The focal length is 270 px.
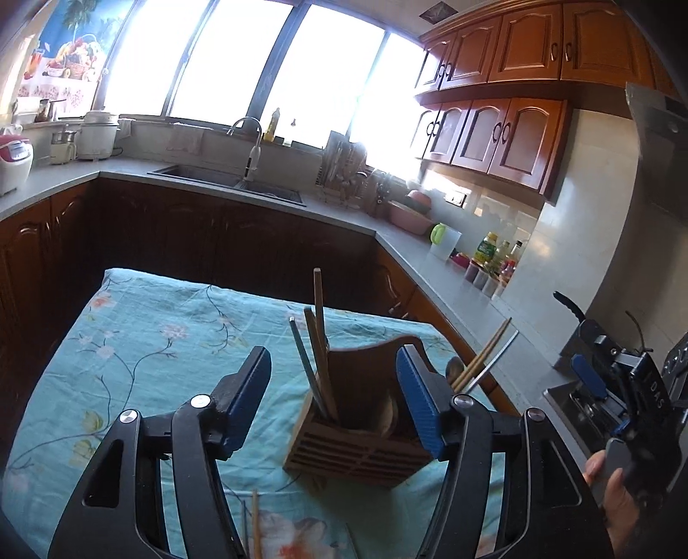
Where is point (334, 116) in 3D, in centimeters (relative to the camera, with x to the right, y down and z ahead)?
(2.2, -112.8, 156.0)

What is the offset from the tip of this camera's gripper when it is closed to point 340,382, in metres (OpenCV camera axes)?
(0.009, 0.058, 0.102)

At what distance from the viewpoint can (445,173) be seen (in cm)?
158.0

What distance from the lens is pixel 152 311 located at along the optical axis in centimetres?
36.6

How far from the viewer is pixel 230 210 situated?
41.74 inches

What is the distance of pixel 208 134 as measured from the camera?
1298 millimetres

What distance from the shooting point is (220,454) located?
0.062 metres

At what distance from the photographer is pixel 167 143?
1.249 metres

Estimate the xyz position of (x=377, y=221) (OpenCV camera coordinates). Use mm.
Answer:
(270, -350, 1495)

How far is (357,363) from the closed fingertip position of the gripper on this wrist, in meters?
0.114

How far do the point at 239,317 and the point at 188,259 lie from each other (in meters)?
0.868

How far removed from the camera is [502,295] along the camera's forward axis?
835 mm

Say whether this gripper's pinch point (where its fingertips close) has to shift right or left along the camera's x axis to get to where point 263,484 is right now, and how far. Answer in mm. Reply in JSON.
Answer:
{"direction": "left", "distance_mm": 71}

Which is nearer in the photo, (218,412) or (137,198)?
(218,412)

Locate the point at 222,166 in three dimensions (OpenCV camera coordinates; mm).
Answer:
(-655, -702, 1405)

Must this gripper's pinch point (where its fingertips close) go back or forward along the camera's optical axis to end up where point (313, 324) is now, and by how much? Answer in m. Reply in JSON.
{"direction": "forward", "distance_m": 0.041}

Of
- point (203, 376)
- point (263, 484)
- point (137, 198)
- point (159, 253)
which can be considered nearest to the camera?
point (263, 484)

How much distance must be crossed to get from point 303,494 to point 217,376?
19.1cm

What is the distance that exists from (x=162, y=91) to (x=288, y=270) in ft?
5.194

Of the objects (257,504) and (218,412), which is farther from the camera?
(257,504)

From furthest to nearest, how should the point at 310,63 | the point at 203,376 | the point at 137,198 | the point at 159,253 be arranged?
the point at 310,63, the point at 159,253, the point at 137,198, the point at 203,376

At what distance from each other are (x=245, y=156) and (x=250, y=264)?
0.713m

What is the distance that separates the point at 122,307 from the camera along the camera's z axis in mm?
340

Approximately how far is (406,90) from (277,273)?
5.078 ft

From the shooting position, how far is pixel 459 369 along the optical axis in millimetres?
249

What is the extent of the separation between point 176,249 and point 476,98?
1650 mm
